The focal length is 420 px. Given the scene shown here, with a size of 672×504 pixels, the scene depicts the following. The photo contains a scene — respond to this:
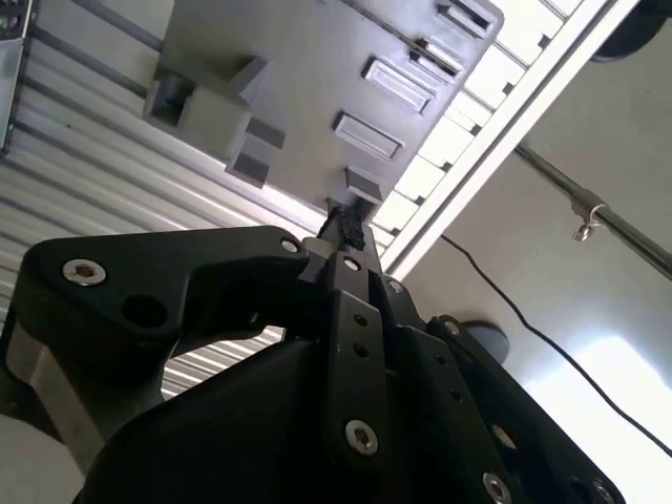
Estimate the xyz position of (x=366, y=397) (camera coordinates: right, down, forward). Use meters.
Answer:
(0.006, 0.025, 0.072)

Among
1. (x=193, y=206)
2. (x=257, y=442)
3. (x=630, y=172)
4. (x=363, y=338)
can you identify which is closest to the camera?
(x=257, y=442)

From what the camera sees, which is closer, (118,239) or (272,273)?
(118,239)

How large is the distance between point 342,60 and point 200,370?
388 millimetres

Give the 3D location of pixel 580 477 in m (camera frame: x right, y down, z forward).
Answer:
(0.047, 0.044, 0.079)

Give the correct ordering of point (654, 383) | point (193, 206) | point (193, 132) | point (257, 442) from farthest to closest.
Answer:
point (654, 383)
point (193, 206)
point (193, 132)
point (257, 442)

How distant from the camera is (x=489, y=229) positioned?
1.327m

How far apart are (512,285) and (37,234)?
1.399 meters

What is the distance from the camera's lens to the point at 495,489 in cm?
6.4

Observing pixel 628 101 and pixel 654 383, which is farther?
pixel 654 383

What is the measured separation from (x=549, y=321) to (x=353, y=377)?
5.558 feet

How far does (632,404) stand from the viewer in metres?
1.820

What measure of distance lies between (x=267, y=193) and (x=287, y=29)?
13.9cm

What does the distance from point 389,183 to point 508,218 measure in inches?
41.81

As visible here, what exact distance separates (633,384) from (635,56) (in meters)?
1.368

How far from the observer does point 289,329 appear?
0.355 feet

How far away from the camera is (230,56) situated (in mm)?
316

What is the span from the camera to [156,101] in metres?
0.300

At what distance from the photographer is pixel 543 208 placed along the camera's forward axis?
1292 millimetres

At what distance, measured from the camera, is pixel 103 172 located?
369 mm

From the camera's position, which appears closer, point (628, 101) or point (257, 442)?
point (257, 442)

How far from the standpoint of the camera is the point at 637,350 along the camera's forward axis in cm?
164.3

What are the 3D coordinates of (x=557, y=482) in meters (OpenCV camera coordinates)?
(0.041, 0.043, 0.076)
